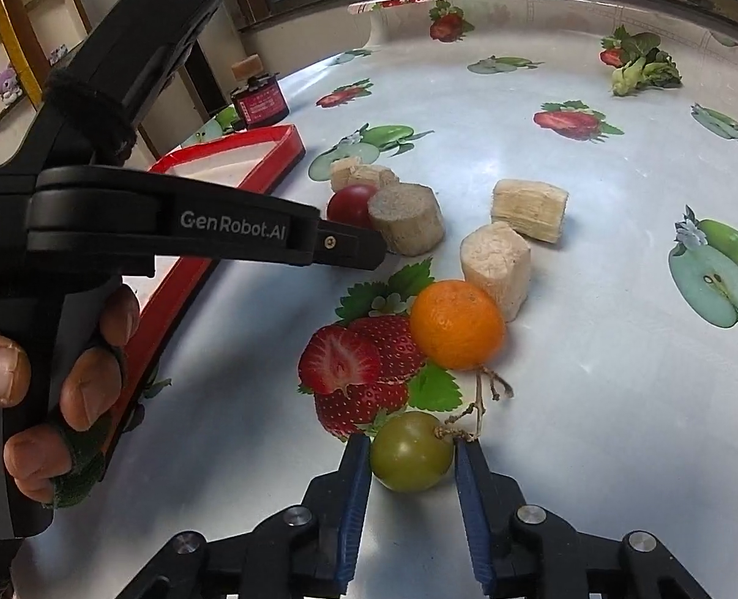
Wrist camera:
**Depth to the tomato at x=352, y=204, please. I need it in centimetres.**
19.7

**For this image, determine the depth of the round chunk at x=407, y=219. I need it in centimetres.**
17.3

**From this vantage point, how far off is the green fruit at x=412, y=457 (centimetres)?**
10.6

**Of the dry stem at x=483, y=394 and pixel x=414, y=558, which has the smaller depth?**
pixel x=414, y=558

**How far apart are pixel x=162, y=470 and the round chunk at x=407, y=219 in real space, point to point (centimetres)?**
17.1

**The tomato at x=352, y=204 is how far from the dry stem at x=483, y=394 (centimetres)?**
11.9

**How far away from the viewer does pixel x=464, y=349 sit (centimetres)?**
12.8

